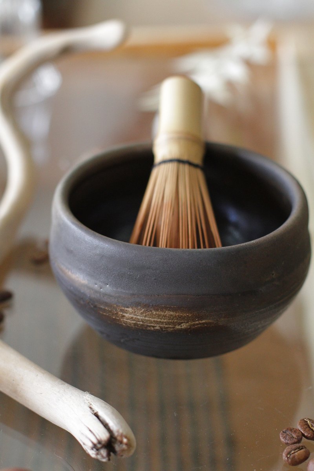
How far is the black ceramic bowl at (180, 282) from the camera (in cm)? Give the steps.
Edge pixels: (49, 251), (311, 251)
True span: about 11.1 cm
Span in pixels = 311 - 49 = 262 px
Focal length: about 1310 px
Depth = focal length * true span / span in pixels = 1310 * 11.1 / 262 = 55.5 cm
